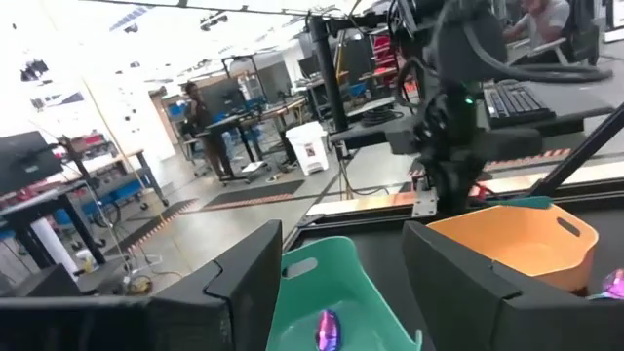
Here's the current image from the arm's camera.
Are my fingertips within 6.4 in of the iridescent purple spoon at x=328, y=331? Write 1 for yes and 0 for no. 0
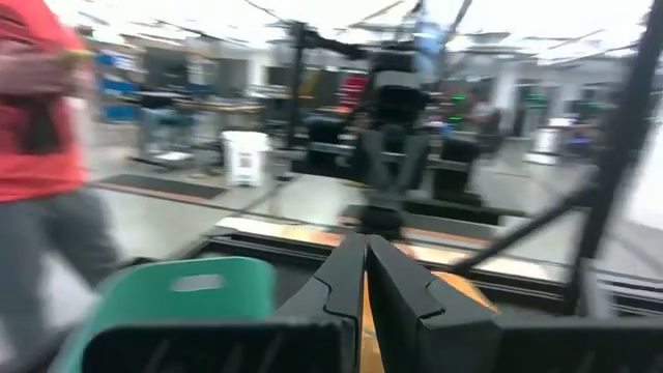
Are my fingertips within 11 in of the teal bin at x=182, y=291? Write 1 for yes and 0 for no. 0
